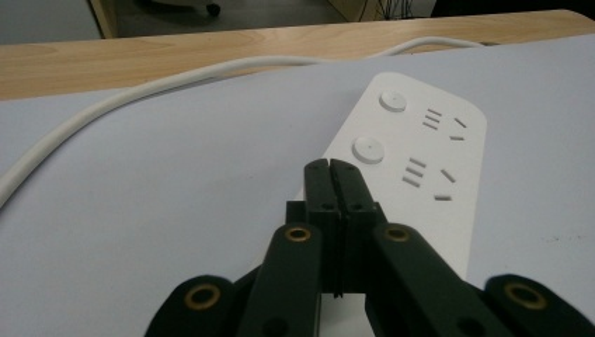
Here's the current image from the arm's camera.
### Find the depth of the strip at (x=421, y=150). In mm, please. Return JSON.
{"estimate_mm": 143}

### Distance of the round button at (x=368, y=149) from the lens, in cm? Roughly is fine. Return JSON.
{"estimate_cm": 14}

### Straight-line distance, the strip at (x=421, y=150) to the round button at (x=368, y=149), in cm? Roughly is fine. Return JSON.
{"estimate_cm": 3}

